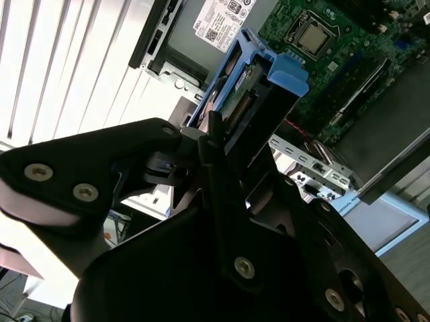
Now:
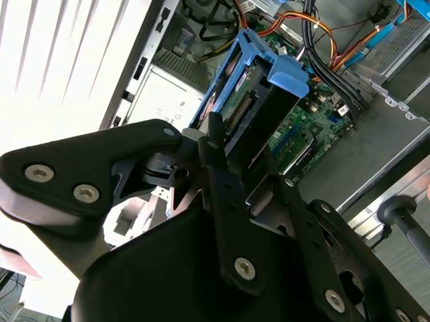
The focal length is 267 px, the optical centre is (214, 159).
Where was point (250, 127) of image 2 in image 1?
moved
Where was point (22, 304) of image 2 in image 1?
[26, 294]
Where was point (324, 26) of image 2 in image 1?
out of view
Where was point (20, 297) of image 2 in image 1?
[24, 287]
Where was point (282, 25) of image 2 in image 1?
out of view
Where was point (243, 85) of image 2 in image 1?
moved
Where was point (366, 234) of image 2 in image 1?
[418, 194]
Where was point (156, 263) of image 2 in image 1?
on the gripper
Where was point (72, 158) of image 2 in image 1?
on the gripper
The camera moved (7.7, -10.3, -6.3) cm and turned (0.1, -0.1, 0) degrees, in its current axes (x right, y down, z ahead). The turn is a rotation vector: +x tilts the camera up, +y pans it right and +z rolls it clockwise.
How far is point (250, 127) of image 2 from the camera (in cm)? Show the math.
Match in image 1: it moved, so can't triangulate
Depth by eye ~ 13.6 cm
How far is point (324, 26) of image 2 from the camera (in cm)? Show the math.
Match in image 1: out of view, so can't triangulate
Depth by eye ~ 31.7 cm
